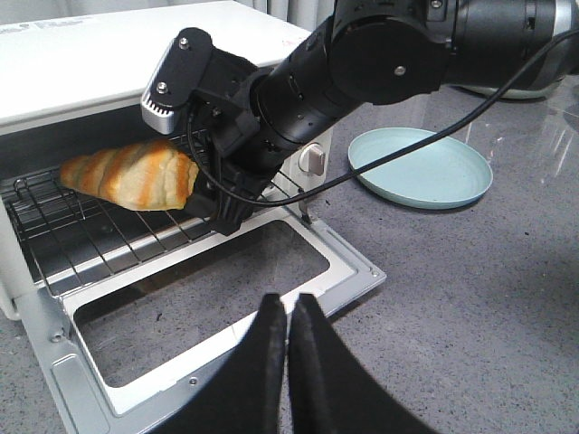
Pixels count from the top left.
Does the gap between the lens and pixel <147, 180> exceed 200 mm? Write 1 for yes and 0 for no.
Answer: 1
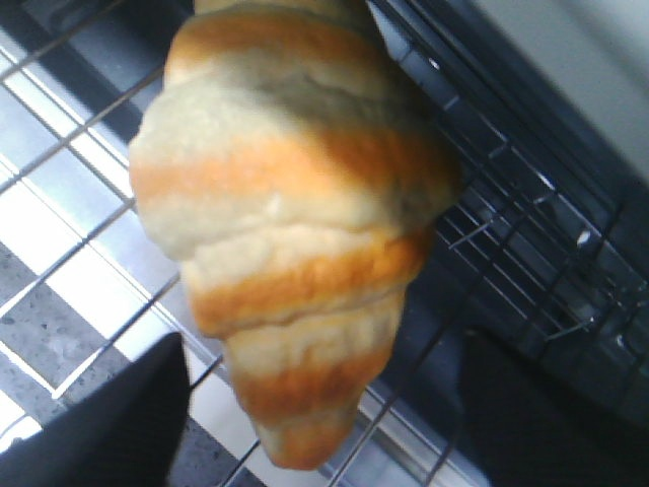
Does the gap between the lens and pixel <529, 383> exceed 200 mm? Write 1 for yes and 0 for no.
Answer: 0
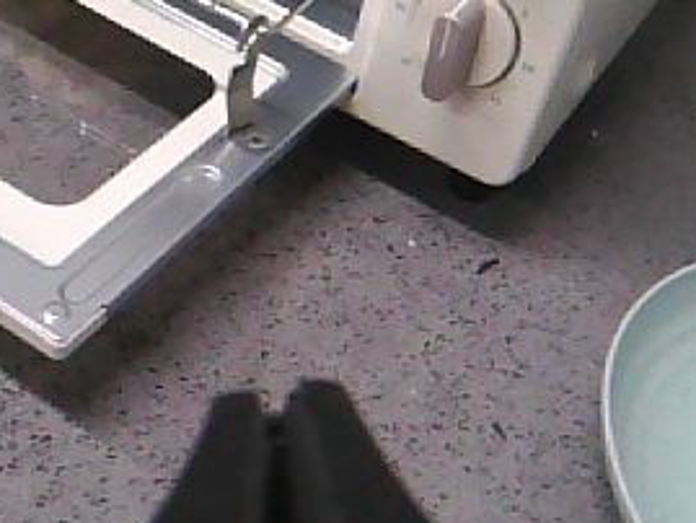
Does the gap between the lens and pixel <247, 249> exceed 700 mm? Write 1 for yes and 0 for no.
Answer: 0
